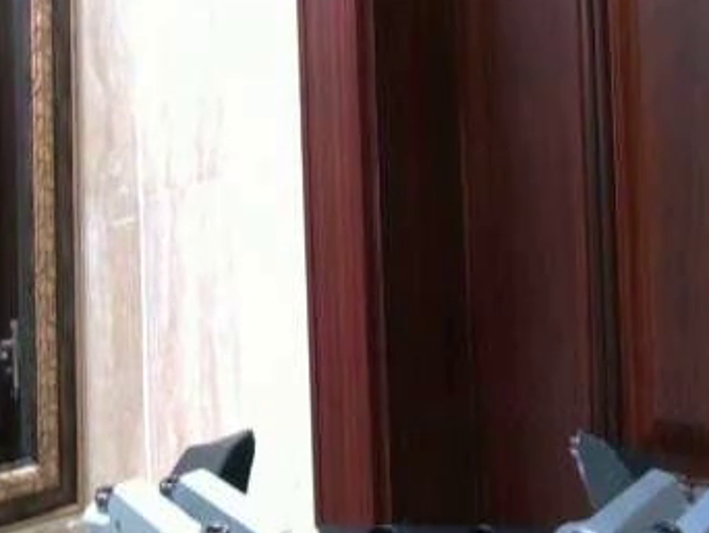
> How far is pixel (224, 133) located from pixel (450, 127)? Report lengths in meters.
0.274m
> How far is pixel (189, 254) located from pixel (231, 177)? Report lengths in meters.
0.111m
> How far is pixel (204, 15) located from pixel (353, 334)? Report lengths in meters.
0.389m
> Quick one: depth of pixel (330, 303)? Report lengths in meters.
Somewhere near 0.538m.
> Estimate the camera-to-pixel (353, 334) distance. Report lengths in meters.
Pixel (353, 334) sits about 0.523m away.
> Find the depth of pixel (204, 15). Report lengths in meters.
0.764m.
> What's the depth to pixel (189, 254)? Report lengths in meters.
Pixel (189, 254) sits about 0.786m away.
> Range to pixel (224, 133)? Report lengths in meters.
Somewhere near 0.727m.
